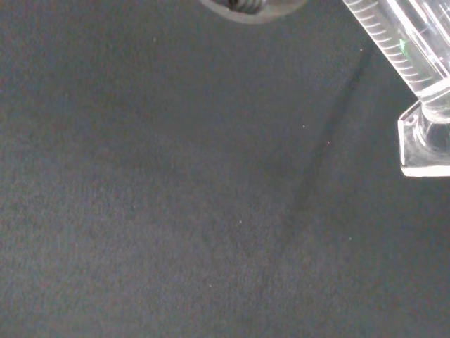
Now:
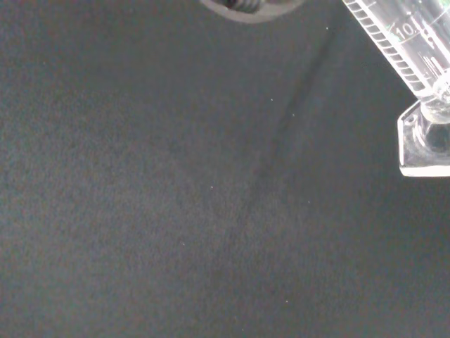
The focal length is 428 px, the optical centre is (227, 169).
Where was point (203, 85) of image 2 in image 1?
[229, 112]
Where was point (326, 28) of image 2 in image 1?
[360, 50]
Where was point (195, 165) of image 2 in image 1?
[222, 197]
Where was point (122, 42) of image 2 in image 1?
[145, 71]
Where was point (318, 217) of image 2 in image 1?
[362, 256]
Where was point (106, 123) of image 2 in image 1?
[128, 154]
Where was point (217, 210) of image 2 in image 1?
[247, 247]
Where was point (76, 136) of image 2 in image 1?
[97, 168]
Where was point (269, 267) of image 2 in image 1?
[307, 314]
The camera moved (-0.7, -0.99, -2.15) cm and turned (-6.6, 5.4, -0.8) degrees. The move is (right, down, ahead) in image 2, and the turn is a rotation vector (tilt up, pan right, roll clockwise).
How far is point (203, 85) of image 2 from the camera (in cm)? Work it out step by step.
In image 1: (229, 112)
Lens distortion: small
Corrected for the turn = (229, 112) rotated by (6.6, -5.4, 0.8) degrees = (189, 60)
Shift in y = 60 - 85 = -25 px
Pixels from centre = 60 - 169 = -109 px
Depth = (focal length * move down - pixels from centre * move ahead) / shift = (428 * (-0.99) - (-109) * (-2.15)) / (-25) = (-423.72 - 234.35) / (-25) = -658.07 / (-25) = 26.3 cm
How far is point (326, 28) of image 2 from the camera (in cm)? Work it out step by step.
In image 1: (360, 50)
Lens distortion: small
Corrected for the turn = (360, 50) rotated by (6.6, -5.4, 0.8) degrees = (323, 0)
Shift in y = 0 - 28 = -28 px
Pixels from centre = 0 - 169 = -169 px
Depth = (focal length * move down - pixels from centre * move ahead) / shift = (428 * (-0.99) - (-169) * (-2.15)) / (-28) = (-423.72 - 363.35) / (-28) = -787.07 / (-28) = 28.1 cm
